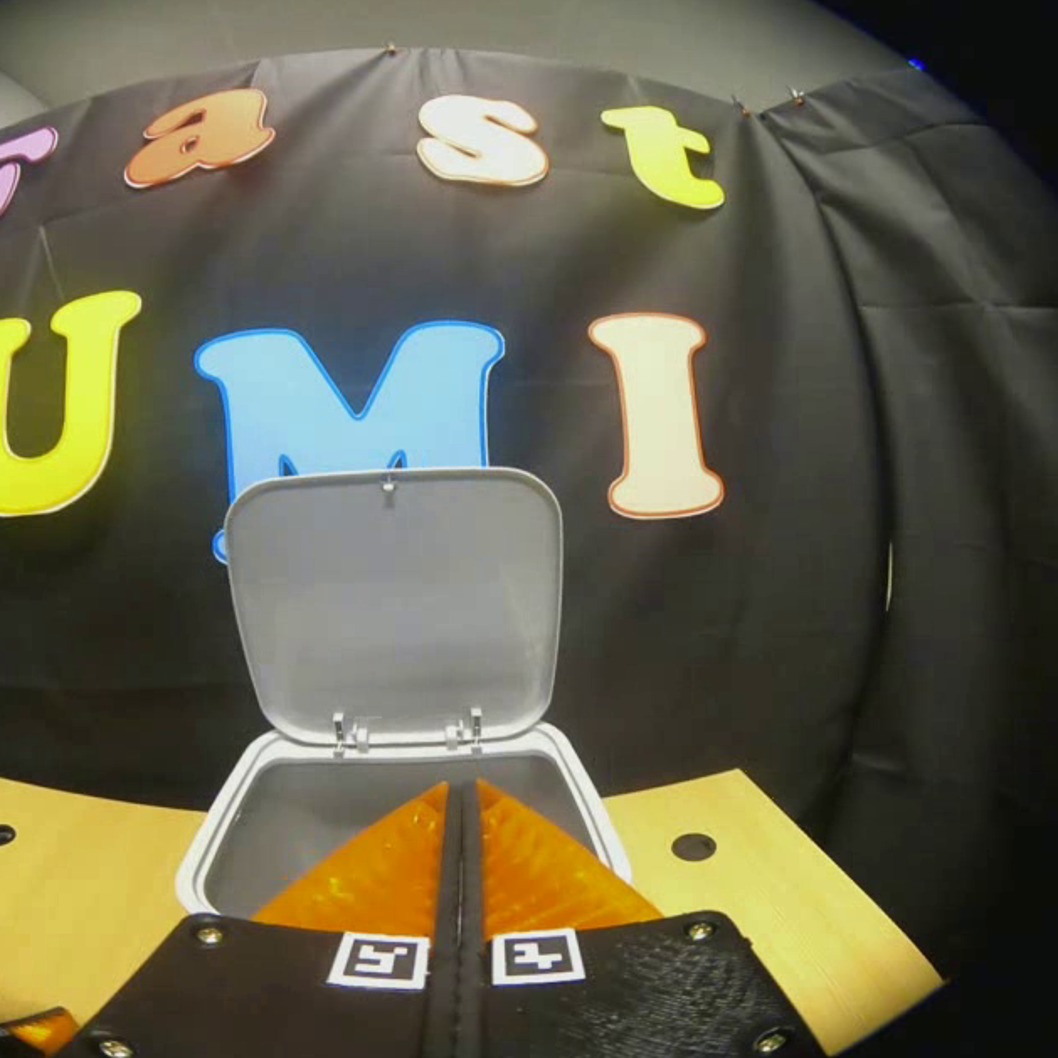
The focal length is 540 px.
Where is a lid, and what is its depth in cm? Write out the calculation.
Location: (397, 562)
Edge pixels: (234, 606), (559, 606)
Span in the image = 559 − 234 = 325 px
Physical span ≈ 20.2 cm
Distance = focal length × physical span / span in the image = 540 × 20.2 / 325 = 33.6 cm
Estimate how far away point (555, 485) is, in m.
0.581
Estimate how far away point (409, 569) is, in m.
0.315
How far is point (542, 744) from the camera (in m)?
0.320
